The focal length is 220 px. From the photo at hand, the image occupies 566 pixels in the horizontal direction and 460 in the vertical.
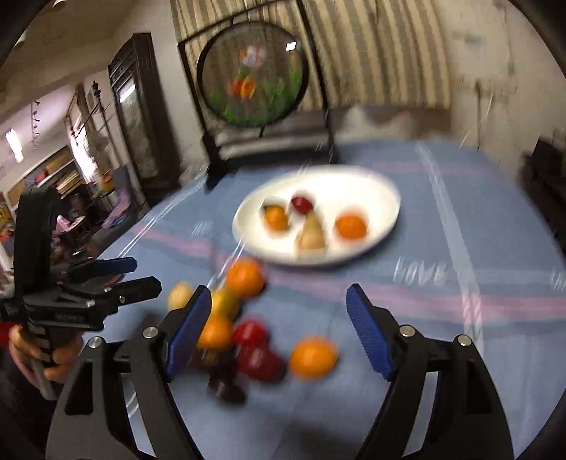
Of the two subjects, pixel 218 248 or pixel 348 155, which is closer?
pixel 218 248

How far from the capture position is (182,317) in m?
0.081

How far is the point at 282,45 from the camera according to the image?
344 millimetres

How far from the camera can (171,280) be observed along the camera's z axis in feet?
0.998

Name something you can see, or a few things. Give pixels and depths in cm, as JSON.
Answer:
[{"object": "white plate", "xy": [382, 198], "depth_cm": 31.2}]

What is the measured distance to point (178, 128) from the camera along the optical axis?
1.417m

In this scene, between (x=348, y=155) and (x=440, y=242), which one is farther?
(x=348, y=155)

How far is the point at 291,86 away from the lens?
40.4 centimetres

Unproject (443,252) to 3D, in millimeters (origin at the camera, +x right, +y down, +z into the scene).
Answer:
(203, 26, 215)

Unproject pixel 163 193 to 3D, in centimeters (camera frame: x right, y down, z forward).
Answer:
(-95.5, -30.7, 158.0)

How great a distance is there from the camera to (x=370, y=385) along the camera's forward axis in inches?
5.30

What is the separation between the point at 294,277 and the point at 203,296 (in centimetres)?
16.6

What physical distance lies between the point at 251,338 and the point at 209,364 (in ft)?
0.156

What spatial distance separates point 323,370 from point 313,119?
3.754 feet

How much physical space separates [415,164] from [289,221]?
12.48 inches

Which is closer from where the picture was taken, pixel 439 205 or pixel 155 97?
pixel 439 205

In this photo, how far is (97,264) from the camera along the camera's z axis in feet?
0.589

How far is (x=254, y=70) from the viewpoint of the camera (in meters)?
0.402
